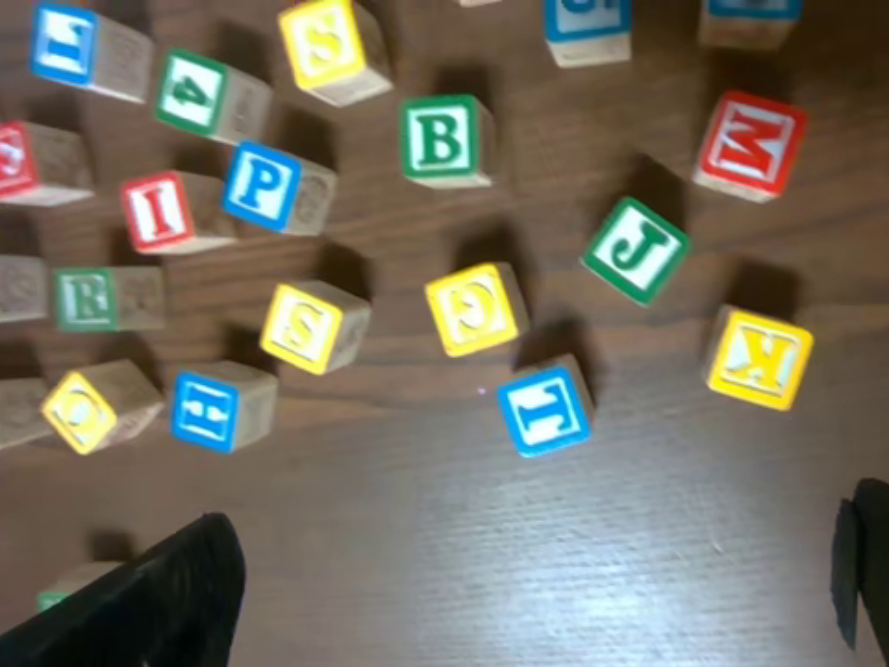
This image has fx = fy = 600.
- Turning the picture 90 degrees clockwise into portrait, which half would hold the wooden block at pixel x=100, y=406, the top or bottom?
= top
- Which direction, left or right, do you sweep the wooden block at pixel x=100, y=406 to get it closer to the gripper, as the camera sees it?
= right
